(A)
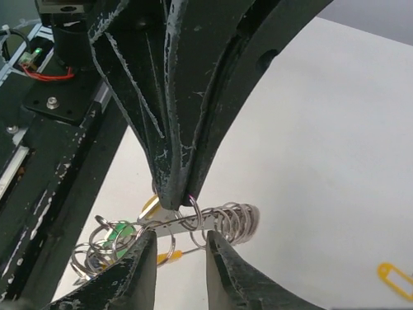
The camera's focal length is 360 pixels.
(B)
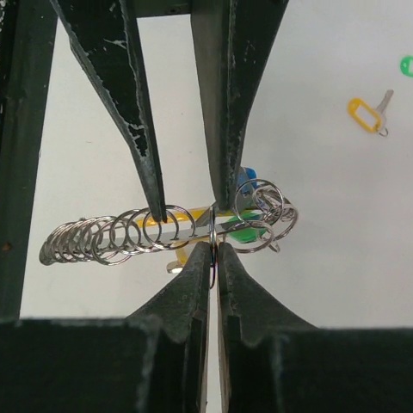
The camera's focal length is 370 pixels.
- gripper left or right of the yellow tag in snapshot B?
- left
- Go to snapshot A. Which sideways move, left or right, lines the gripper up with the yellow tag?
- right
